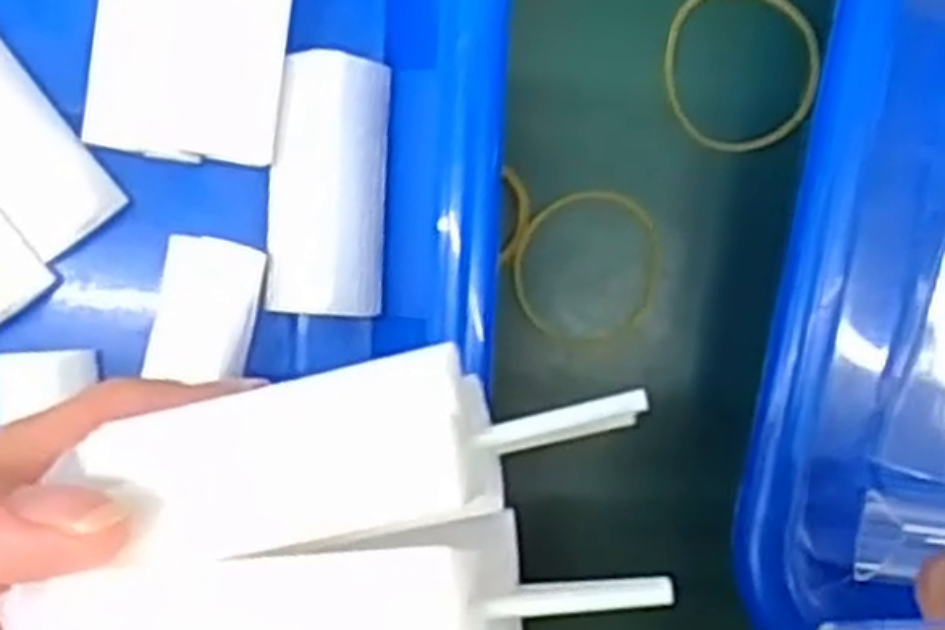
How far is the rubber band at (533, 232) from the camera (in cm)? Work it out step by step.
Edge pixels: (507, 265), (662, 265)
Real size ≈ 3.1 cm
Apparent size = 662 - 507 = 155 px
Focal length ≈ 1180 px
Distance from the camera = focal length · real size / apparent size = 1180 · 3.1 / 155 = 23.6 cm
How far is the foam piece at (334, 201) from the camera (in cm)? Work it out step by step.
Edge pixels: (333, 49), (321, 316)
Real size ≈ 4.7 cm
Apparent size = √((333 - 321)² + (316 - 49)²) = 267 px
Distance from the camera = focal length · real size / apparent size = 1180 · 4.7 / 267 = 20.8 cm
